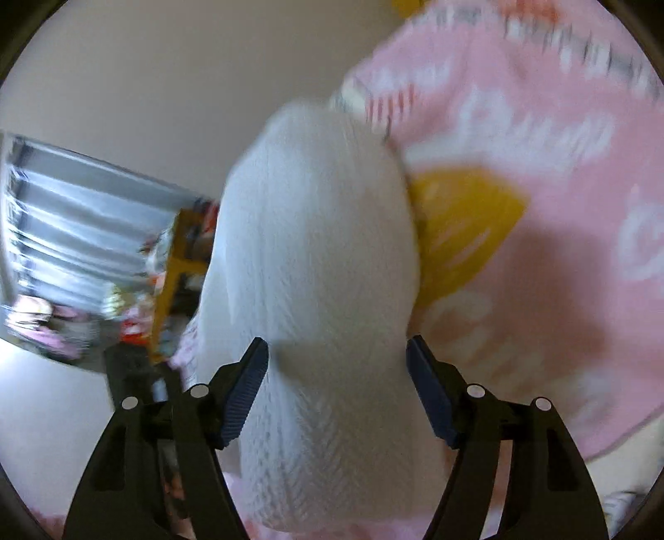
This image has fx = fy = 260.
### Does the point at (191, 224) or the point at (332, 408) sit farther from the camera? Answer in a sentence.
That would be the point at (191, 224).

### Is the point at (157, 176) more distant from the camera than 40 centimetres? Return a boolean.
true

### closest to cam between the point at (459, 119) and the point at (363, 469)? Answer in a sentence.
The point at (363, 469) is the nearer one.

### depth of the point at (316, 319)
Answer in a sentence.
That's 13.2 centimetres.

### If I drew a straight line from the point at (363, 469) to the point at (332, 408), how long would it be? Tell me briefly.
Just about 3.7 centimetres.

